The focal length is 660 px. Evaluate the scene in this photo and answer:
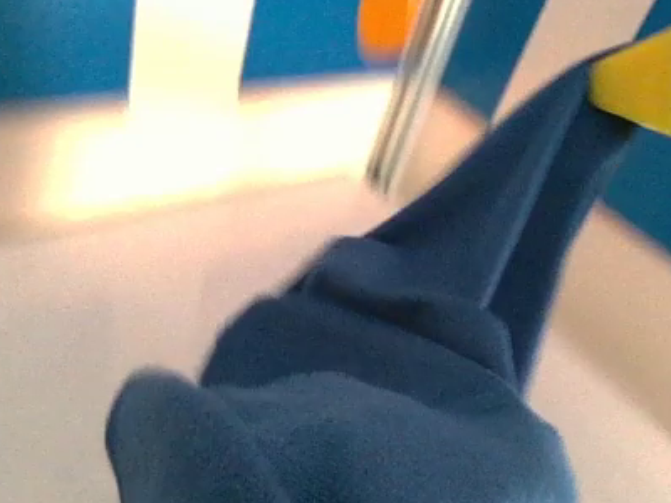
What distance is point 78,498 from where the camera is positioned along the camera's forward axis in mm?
455

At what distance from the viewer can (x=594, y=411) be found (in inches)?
26.20

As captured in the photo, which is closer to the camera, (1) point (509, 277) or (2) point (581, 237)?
(1) point (509, 277)

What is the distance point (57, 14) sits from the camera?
0.552 meters

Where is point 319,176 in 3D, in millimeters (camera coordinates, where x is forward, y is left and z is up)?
(884, 20, 97)

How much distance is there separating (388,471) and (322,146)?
80.6cm

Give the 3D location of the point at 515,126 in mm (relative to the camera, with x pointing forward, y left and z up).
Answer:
(241, -66, 45)

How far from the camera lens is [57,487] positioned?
458 millimetres

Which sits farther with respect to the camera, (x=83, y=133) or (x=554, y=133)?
(x=83, y=133)

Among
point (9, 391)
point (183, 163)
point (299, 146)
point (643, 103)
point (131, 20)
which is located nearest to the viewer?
point (643, 103)

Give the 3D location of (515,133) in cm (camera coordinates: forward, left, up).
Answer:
(24.0, -6.5, 4.2)

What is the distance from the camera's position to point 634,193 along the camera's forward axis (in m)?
0.715

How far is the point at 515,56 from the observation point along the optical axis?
31.11 inches

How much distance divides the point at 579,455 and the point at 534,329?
1.468 feet

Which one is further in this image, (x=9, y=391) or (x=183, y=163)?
(x=183, y=163)

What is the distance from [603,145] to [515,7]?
604 millimetres

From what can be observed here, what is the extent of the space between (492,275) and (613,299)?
61.1 cm

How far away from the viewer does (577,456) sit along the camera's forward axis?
0.610 meters

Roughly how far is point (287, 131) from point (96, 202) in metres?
0.244

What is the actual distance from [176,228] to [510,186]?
0.543 metres

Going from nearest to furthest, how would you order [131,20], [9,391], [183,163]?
[9,391]
[131,20]
[183,163]

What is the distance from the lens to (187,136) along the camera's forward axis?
0.716m

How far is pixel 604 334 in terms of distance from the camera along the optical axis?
30.52 inches
